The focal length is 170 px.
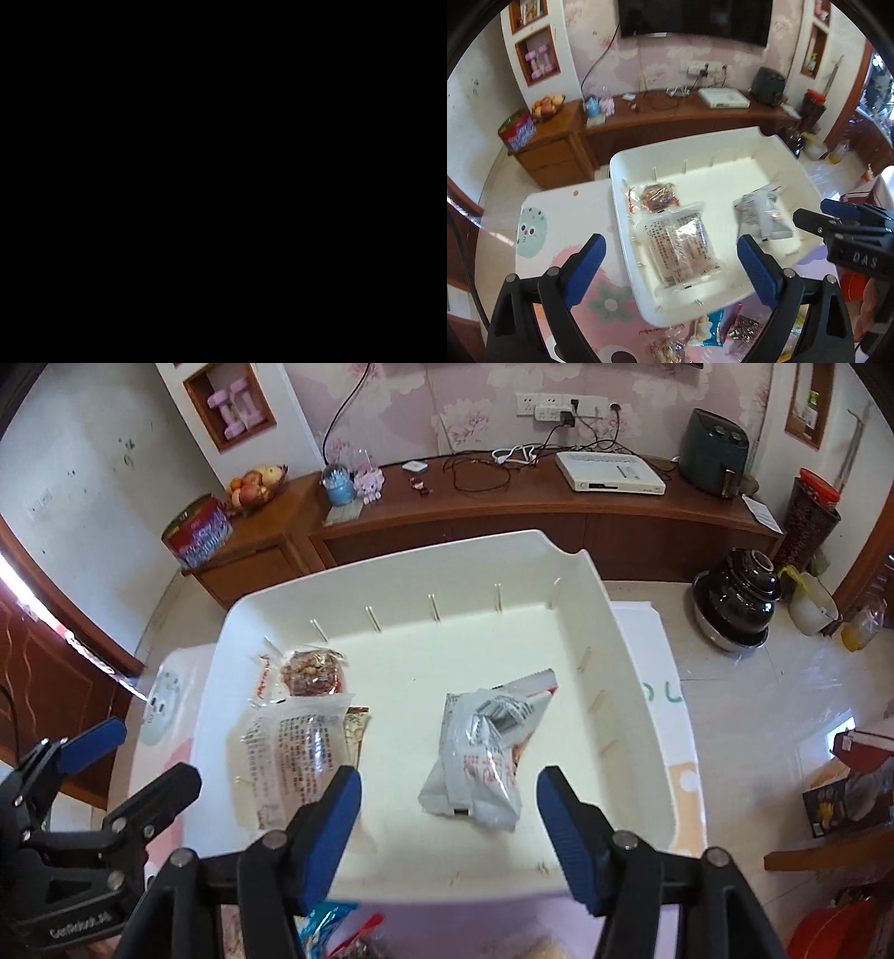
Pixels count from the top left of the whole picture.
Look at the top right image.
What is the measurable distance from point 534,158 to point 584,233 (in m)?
0.912

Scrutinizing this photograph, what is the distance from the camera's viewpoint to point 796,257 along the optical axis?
0.581 feet

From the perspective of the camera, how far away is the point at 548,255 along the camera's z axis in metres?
0.248

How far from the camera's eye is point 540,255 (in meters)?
0.245

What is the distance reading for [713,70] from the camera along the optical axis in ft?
3.575

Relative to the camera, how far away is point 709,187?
324 millimetres

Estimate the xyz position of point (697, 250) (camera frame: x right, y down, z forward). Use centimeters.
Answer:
(3.6, 7.9, 21.2)

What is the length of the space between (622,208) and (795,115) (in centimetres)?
159.3

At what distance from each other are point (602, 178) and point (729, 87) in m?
1.276

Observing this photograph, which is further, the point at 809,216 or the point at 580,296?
the point at 809,216

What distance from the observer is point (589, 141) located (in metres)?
1.012

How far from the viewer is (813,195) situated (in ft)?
0.726

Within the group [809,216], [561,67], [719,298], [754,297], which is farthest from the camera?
[561,67]

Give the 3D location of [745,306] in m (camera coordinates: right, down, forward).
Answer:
(0.119, 0.185, 0.204)

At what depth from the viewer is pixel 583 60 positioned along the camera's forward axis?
82.4cm

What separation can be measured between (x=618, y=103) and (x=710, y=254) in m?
1.181

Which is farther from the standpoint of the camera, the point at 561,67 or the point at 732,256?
the point at 561,67
